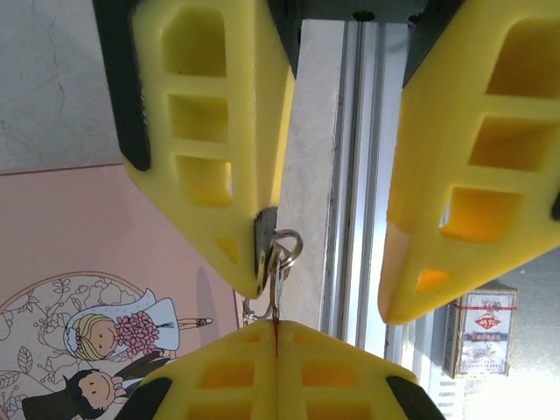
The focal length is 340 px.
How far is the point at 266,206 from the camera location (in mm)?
72

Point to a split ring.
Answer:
(289, 245)

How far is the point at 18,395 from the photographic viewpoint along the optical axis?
0.695ft

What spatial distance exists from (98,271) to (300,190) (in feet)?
0.579

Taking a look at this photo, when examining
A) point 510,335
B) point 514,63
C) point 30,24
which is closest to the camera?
point 514,63

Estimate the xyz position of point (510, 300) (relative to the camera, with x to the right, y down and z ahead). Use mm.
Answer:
(222, 84, 321)

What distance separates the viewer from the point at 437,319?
13.26 inches

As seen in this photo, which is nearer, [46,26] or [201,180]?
[201,180]

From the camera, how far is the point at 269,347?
0.073 meters

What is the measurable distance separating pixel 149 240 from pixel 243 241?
166 mm

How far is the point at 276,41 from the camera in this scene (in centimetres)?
6.7

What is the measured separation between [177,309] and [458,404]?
0.312 metres

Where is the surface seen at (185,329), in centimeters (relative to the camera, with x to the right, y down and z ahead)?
(-5.9, 7.7, 22.4)

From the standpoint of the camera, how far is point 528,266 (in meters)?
0.344

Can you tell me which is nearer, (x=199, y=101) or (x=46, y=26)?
(x=199, y=101)

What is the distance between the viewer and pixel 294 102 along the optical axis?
1.011ft

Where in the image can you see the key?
(278,278)

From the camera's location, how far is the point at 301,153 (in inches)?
12.28

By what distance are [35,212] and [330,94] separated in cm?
24.7
